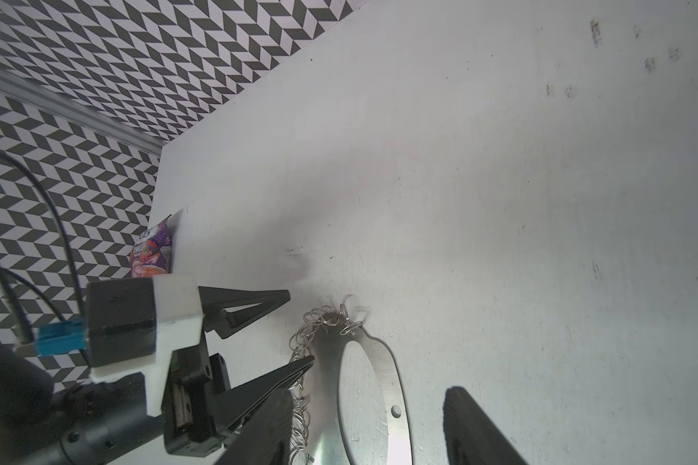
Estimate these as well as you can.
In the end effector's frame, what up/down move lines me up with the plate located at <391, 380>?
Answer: down 10.2 centimeters
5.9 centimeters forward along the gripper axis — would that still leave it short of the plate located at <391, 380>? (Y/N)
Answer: Y
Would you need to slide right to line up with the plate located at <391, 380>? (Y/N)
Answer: Y
